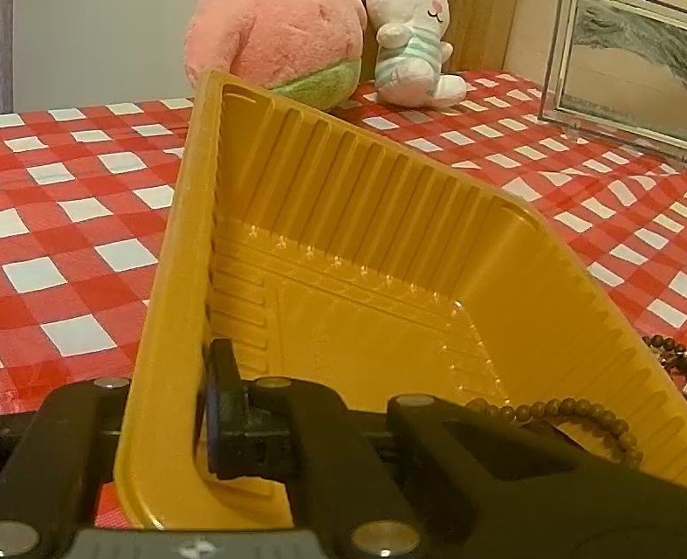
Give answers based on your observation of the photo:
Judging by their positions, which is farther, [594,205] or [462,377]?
[594,205]

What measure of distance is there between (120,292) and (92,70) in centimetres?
65.5

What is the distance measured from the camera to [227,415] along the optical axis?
102mm

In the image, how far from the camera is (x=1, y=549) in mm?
55

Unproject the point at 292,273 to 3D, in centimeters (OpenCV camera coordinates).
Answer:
(-2.4, -0.3, 31.3)

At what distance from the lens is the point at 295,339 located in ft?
0.888

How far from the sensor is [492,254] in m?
0.365

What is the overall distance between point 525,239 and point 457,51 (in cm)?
55.2

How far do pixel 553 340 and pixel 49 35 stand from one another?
0.968 metres

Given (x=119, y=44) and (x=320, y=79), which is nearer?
(x=320, y=79)

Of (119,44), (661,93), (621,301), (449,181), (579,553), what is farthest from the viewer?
(119,44)

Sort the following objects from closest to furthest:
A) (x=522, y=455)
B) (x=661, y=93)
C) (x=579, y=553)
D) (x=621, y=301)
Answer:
(x=579, y=553), (x=522, y=455), (x=621, y=301), (x=661, y=93)

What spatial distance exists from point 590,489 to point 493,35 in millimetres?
890

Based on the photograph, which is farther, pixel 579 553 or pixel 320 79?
pixel 320 79

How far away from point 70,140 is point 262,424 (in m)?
0.415

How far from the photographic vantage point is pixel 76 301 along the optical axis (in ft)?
0.954

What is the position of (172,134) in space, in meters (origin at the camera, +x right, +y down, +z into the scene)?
(-0.135, -0.116, 0.499)

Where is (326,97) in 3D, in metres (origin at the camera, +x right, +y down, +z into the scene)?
(-0.011, -0.149, 0.525)

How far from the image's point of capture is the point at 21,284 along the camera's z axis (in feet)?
0.954

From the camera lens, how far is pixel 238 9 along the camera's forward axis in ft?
1.507

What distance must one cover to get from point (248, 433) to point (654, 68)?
2.375 feet

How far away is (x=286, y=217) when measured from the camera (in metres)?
0.333

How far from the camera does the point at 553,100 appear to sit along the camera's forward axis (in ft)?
2.290
